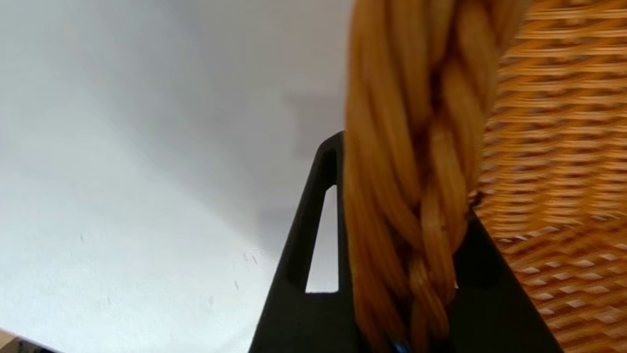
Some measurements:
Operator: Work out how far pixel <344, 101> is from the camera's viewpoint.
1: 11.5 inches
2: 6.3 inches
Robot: 2
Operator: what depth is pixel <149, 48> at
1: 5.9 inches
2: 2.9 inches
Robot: 1
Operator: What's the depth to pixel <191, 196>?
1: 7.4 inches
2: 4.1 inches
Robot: 1
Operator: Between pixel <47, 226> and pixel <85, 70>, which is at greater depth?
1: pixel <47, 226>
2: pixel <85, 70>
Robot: 1
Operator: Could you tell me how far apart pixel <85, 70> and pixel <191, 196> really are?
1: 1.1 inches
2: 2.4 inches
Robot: 2
